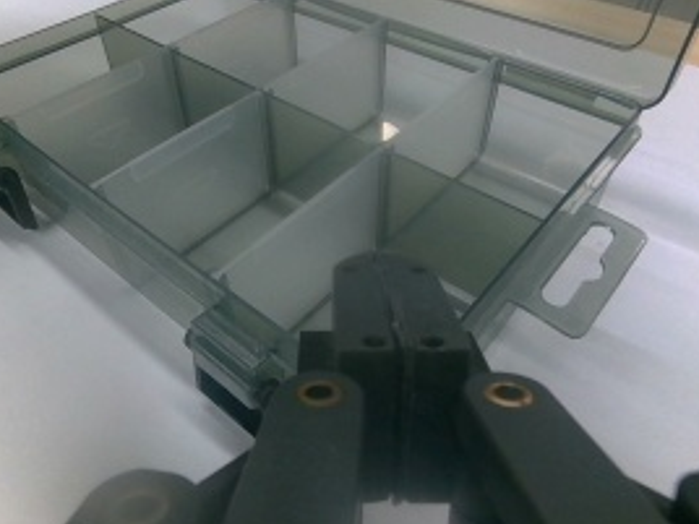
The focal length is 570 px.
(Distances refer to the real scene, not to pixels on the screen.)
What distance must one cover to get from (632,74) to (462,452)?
0.140 metres

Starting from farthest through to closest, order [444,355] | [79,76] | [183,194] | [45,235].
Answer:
[79,76] → [45,235] → [183,194] → [444,355]

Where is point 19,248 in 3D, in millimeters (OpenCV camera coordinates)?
(-111, -4, 186)

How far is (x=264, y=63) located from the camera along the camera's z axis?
0.235m

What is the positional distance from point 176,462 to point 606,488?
110 millimetres

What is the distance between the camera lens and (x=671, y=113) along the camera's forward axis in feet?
0.799

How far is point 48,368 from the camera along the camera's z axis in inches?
6.06

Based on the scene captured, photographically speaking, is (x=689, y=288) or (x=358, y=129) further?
(x=358, y=129)

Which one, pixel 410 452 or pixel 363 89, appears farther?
pixel 363 89

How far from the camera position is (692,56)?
32.5cm

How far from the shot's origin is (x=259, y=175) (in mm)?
193

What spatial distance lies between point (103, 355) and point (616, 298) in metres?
0.152

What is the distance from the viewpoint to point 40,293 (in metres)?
0.173

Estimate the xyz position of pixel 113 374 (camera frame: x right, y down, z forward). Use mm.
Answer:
(-65, 31, 153)

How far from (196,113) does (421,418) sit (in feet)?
0.543

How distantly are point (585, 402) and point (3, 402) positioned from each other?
0.153 m

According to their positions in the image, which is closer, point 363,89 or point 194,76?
point 194,76

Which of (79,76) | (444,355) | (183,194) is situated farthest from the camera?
(79,76)

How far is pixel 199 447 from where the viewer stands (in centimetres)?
13.9

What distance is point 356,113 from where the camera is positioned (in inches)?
8.70

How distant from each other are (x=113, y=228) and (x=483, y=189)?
12.7cm

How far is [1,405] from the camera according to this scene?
5.76 inches

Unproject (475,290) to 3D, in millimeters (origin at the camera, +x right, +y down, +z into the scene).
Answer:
(37, 8, 166)
